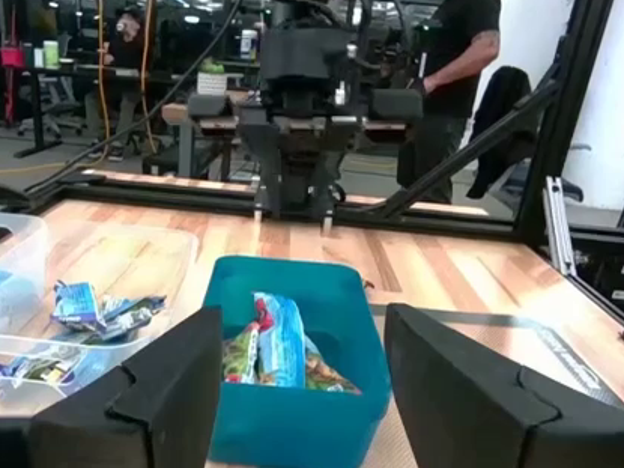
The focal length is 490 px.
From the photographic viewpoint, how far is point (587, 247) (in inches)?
30.49

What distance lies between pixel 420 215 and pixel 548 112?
23.2 cm

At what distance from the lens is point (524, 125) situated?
74.5 centimetres

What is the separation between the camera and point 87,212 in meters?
0.691

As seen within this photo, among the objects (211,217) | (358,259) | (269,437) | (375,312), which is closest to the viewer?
(269,437)

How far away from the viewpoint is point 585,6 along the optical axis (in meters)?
0.688

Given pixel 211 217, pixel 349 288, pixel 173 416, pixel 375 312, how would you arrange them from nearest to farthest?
pixel 173 416, pixel 349 288, pixel 375 312, pixel 211 217

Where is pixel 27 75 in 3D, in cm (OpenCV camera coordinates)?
(-216.6, -120.7, 351.8)

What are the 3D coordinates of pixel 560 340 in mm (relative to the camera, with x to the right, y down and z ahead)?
(246, 107, 507)

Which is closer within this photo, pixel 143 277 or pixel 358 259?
pixel 143 277

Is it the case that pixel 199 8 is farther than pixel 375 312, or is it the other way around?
pixel 199 8

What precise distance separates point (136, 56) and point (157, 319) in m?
3.383

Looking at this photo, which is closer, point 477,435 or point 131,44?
point 477,435

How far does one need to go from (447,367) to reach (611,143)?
12.519 ft

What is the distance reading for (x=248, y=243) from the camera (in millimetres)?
657

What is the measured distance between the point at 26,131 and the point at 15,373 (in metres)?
4.217

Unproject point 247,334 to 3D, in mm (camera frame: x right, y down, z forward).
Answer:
(-52, 80, 381)

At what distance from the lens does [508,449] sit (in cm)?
6.4

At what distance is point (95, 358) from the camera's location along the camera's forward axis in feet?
0.960

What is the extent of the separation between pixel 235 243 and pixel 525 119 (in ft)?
1.502

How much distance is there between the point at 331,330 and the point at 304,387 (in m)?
0.130

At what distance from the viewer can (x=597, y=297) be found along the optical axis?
2.036ft

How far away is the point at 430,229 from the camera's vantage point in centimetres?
78.5
